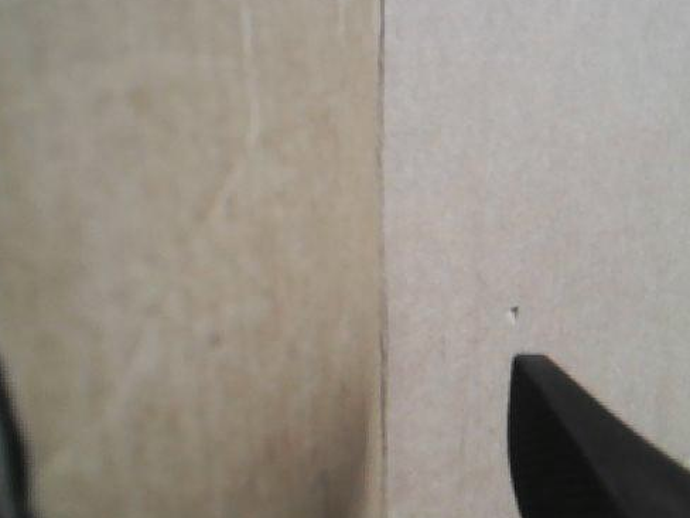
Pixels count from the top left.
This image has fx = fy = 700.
Point x=489, y=309 and point x=583, y=440: which is further from the camera? Format: JSON
Answer: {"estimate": "point x=489, y=309"}
Point x=562, y=406 and point x=381, y=510: which is further from the camera? Format: JSON
Answer: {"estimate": "point x=381, y=510"}
Point x=417, y=20 and point x=526, y=187: which is further from the camera? Format: JSON
Answer: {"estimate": "point x=526, y=187"}
How far is point x=417, y=501 from where the picture was taken in cm? Format: JSON
Answer: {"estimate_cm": 17.6}
What's the distance between point x=381, y=510 and point x=489, y=309 in cm? Format: JSON
Answer: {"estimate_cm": 5.4}
Point x=417, y=20 to point x=562, y=406, how far in cm? Format: JSON
Answer: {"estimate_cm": 7.9}
How far is it from point x=526, y=187 over to point x=583, y=440 in cm? Format: JSON
Answer: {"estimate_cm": 9.3}
